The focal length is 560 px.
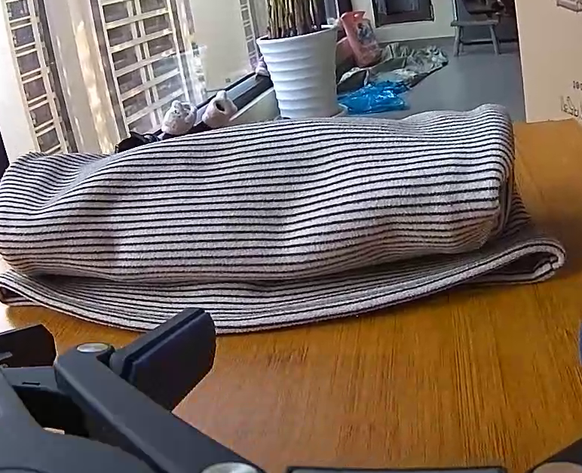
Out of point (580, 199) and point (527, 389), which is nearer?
point (527, 389)

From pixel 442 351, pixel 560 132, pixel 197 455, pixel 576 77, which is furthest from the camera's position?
pixel 576 77

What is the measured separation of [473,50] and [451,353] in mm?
3603

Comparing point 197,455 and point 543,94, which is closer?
point 197,455

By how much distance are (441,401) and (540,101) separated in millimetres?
949

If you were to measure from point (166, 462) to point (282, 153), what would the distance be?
8.88 inches

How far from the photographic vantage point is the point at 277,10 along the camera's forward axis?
2.089 metres

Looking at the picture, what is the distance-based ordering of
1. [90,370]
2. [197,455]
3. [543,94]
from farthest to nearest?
[543,94] > [90,370] > [197,455]

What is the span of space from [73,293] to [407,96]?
100.99 inches

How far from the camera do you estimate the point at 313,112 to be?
220.1 cm

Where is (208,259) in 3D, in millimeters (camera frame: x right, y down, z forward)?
(-41, 12, 275)

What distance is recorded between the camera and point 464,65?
3119 mm

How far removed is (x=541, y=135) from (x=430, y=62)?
119.25 inches

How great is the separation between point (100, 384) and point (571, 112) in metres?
0.982

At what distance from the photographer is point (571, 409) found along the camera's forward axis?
0.178 m

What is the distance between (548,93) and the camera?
0.946m

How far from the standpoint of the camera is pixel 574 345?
0.682 feet

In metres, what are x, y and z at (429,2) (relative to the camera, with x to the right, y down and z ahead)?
(0.961, -1.680, 3.719)

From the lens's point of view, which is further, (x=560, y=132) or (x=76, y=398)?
(x=560, y=132)

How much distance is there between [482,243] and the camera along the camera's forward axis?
252mm

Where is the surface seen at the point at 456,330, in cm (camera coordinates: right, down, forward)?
(7.1, 4.2, 23.7)

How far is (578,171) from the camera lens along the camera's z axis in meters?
0.353

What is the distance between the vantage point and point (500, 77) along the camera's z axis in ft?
8.889
